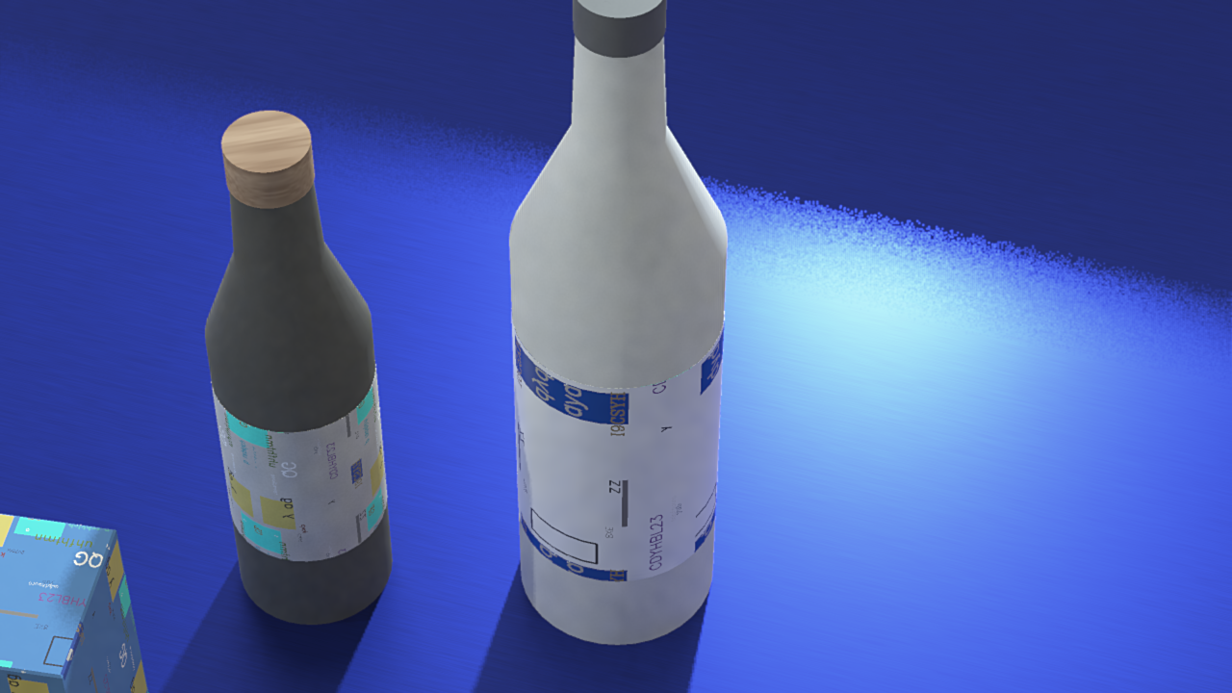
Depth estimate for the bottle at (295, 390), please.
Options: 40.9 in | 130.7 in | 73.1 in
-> 40.9 in
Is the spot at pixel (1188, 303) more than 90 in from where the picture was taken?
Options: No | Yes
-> No
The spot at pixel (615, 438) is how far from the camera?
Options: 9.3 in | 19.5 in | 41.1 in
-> 41.1 in
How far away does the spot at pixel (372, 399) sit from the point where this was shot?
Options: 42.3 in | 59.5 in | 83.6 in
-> 42.3 in
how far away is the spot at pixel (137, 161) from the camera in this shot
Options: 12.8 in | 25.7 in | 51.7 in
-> 51.7 in
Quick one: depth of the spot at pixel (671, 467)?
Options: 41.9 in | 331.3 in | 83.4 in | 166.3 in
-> 41.9 in
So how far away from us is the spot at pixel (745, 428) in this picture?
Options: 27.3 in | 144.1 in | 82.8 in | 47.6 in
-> 47.6 in
